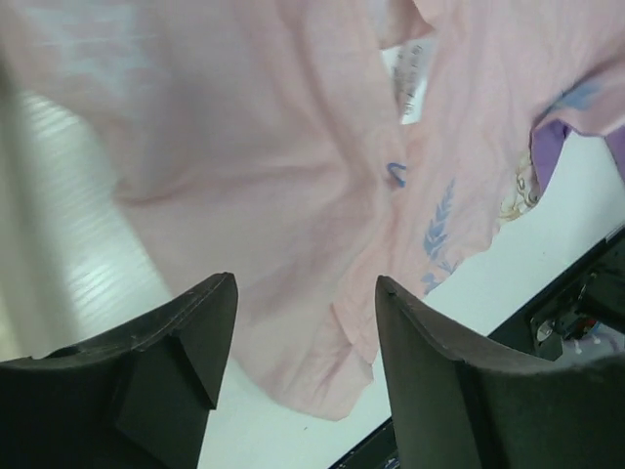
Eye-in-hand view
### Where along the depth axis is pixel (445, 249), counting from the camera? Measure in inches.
12.4 in.

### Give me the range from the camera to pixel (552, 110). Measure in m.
0.305 m.

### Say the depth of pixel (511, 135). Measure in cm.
29.7 cm.

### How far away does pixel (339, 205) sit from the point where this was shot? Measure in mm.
253 mm.

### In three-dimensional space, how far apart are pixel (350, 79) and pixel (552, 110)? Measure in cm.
19.4 cm.

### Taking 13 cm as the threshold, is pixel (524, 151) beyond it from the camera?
Yep.

